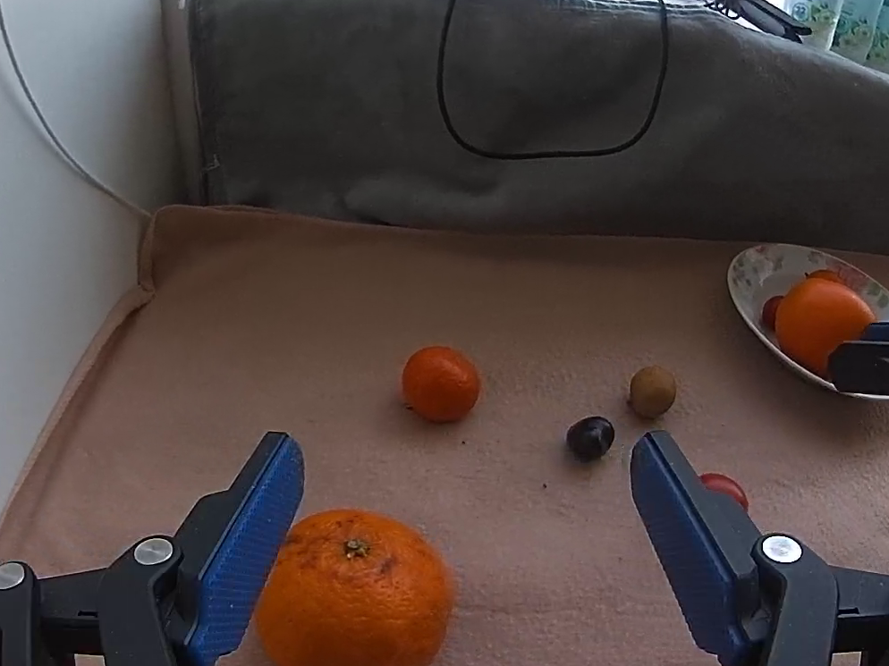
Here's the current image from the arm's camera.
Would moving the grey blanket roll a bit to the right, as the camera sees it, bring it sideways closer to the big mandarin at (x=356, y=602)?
No
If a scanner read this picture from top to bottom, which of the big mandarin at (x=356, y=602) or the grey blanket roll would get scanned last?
The big mandarin
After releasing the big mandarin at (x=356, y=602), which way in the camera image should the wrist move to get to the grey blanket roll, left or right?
Right
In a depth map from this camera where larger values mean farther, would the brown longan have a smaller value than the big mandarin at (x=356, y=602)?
No
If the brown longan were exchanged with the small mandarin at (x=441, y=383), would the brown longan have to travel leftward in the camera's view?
Yes
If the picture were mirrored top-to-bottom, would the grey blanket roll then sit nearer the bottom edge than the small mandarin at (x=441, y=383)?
Yes
